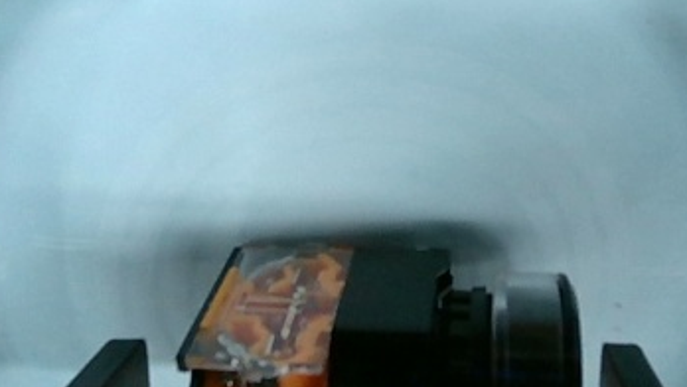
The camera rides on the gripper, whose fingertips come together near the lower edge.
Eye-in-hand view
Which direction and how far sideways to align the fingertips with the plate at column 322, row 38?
left: 0.3 inches
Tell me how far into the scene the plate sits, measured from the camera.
approx. 5.4 inches
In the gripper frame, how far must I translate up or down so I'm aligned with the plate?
up: 2.9 inches
